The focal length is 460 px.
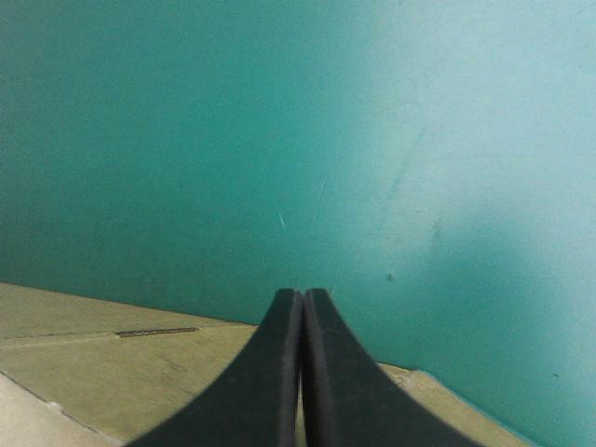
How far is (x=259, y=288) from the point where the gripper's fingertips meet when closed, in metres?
0.180

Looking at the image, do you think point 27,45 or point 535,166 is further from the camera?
point 27,45

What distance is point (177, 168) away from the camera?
0.328m

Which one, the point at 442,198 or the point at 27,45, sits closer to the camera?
the point at 442,198

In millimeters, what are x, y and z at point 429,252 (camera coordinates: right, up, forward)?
(74, -28, 257)

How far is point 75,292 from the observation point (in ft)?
1.180

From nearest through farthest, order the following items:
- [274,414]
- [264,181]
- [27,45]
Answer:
[274,414], [264,181], [27,45]

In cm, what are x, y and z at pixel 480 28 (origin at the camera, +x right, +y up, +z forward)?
(9.9, 9.3, 25.0)

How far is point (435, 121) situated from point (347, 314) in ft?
0.403

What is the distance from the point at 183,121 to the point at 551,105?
228mm

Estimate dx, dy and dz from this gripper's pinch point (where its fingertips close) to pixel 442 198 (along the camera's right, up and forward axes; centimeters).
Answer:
(7.9, 3.4, 13.3)

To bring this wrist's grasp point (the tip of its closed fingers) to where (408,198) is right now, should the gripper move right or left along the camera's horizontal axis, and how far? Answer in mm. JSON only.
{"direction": "right", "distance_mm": 62}

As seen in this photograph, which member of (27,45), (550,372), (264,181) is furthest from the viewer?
(27,45)

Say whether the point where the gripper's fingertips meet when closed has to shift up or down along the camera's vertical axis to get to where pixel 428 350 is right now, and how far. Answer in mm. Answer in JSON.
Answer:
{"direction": "down", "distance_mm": 50}

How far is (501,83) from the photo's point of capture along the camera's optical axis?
245mm

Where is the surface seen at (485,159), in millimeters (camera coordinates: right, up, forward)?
(101, 23, 247)

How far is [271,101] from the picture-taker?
0.300m

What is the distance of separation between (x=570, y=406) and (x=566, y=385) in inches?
0.41

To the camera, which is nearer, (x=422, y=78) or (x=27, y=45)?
(x=422, y=78)

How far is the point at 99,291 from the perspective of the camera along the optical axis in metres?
0.351

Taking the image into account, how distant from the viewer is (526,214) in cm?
23.9

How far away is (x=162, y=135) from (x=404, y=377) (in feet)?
0.745

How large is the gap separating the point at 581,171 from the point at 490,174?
41 millimetres

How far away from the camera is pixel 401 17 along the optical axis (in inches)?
10.50

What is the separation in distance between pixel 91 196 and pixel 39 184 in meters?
0.057

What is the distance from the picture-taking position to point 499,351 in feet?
0.794

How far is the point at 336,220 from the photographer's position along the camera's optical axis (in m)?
0.280
